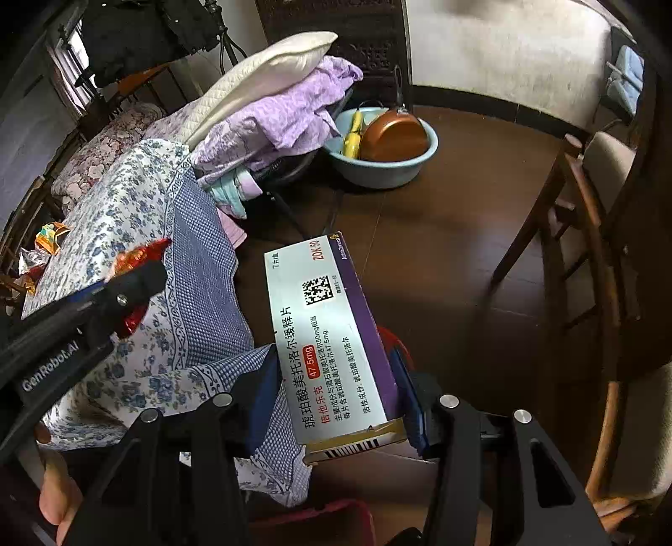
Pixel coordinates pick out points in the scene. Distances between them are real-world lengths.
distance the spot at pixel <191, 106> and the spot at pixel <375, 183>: About 41.0 inches
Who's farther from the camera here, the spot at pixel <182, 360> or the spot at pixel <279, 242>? The spot at pixel <279, 242>
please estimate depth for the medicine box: About 4.1 inches
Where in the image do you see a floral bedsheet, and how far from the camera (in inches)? <138, 226>, 11.0 inches
